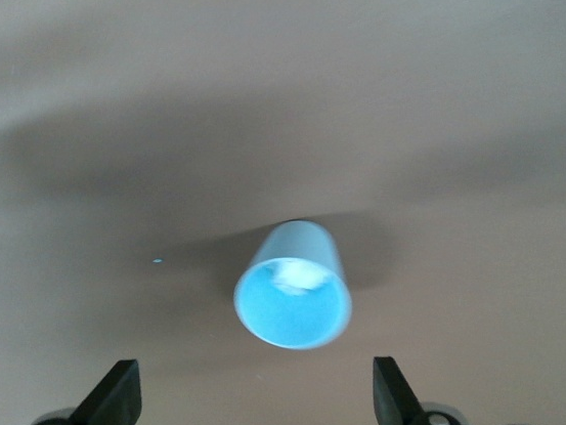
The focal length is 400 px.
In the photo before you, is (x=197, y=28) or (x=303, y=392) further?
(x=303, y=392)

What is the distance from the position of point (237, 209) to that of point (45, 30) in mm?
195

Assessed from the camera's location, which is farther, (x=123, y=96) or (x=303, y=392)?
(x=303, y=392)

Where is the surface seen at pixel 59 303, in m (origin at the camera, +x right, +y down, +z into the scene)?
(-0.228, 0.093, 0.401)

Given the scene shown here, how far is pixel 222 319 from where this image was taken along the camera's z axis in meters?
0.39

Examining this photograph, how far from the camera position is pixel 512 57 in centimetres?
26.7

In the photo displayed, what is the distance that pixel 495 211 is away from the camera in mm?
312

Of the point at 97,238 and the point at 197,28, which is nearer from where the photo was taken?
the point at 197,28

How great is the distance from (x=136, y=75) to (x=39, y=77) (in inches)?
3.14

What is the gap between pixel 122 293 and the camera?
0.39 metres

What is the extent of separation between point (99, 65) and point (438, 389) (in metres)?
0.42

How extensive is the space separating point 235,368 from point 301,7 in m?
0.34

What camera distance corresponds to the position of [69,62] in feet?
0.99

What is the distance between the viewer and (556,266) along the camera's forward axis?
0.33 metres

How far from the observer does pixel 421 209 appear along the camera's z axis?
319 mm

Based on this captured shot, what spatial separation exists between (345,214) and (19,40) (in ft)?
0.93

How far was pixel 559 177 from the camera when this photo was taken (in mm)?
296

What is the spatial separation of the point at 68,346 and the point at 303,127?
348 mm

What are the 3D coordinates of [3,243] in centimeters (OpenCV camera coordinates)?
(-26.8, 2.9, 37.7)

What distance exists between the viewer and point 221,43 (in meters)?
0.28

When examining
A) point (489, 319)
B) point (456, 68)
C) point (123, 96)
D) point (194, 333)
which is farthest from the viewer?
point (194, 333)

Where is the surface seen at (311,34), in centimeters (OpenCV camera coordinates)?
(2.0, -12.4, 27.6)

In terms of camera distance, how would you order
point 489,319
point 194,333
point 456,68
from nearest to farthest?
point 456,68 → point 489,319 → point 194,333
